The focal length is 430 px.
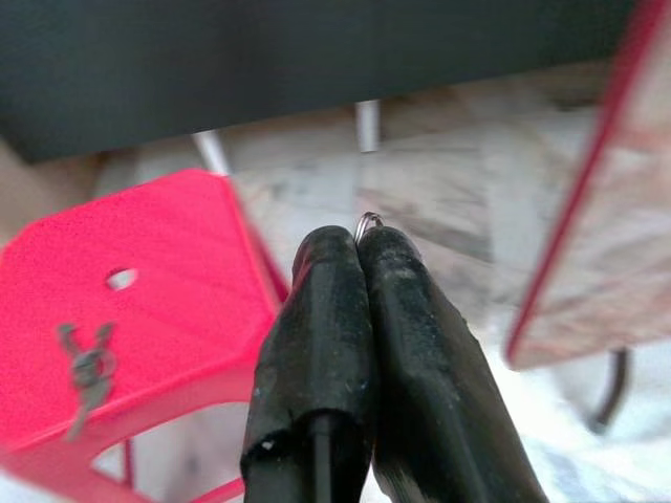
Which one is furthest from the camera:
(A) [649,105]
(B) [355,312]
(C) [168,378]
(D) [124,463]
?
(D) [124,463]

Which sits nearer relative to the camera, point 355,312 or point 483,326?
point 355,312

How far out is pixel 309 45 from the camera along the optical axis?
818 millimetres

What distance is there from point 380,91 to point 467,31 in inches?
7.97

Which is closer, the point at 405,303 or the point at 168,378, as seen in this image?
the point at 405,303

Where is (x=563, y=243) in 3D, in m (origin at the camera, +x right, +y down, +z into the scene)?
(0.183, -0.004, 0.334)

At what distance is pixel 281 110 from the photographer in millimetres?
909

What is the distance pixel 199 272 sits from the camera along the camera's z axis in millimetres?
398

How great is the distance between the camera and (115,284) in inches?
15.99

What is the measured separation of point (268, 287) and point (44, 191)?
0.839 m

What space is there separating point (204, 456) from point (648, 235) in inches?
28.74

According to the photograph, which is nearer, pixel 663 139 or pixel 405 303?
pixel 405 303

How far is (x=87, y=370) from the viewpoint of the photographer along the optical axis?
34.4 centimetres

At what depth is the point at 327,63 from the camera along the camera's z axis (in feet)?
2.779

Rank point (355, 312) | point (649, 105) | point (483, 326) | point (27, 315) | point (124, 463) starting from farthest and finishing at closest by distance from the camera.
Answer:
1. point (483, 326)
2. point (124, 463)
3. point (27, 315)
4. point (649, 105)
5. point (355, 312)

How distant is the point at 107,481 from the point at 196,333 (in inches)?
7.99

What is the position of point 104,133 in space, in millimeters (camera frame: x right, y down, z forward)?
(-478, -241, 889)

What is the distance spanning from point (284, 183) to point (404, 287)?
105.9cm

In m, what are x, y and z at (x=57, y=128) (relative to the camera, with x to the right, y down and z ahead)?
(-0.561, -0.245, 0.864)

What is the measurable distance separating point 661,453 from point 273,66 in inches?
37.23

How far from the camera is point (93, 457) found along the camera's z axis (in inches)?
14.17

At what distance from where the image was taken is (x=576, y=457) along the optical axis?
67.1 cm

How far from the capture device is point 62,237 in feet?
1.487
